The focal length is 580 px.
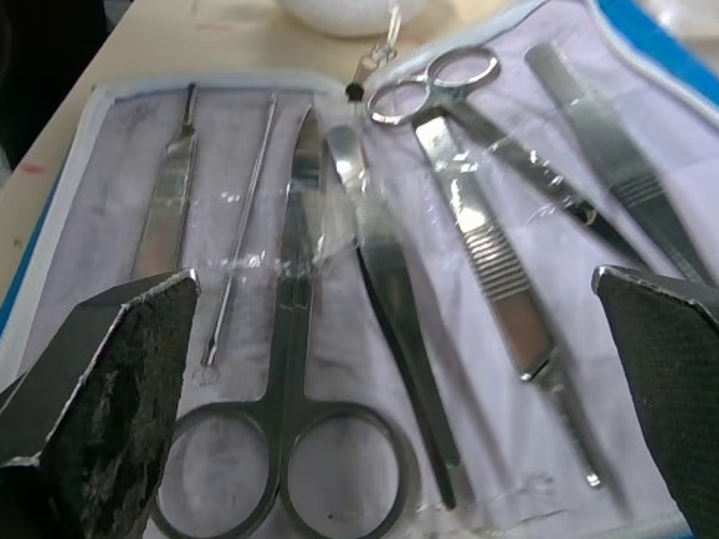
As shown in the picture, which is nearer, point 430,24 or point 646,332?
point 646,332

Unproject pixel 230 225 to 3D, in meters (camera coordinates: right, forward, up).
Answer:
(-0.033, 0.144, 0.011)

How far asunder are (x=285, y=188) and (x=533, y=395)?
83 millimetres

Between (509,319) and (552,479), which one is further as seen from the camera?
(509,319)

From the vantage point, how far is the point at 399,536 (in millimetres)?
95

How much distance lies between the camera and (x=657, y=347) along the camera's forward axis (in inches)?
3.42

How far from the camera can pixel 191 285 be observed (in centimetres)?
10.1

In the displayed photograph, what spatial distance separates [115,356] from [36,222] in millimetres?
98

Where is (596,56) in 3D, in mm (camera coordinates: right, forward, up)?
(82, 200, 74)

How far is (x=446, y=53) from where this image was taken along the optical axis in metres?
0.210

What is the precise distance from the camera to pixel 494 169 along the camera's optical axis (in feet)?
0.523

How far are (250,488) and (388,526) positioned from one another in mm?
24

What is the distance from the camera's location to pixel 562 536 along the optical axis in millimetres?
94

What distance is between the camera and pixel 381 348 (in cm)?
12.0

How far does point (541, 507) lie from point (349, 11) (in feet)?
0.632

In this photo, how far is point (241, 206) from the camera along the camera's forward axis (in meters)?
0.150

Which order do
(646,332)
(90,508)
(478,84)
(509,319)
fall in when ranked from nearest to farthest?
(90,508)
(646,332)
(509,319)
(478,84)

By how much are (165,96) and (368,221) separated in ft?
0.296

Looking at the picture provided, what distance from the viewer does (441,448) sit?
105 mm

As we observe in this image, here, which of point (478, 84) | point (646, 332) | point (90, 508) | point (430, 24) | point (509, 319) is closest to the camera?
point (90, 508)

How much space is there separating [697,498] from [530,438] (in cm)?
3.0

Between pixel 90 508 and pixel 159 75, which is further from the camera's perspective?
pixel 159 75

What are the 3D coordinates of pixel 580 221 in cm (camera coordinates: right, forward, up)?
(5.4, 14.3, 1.2)
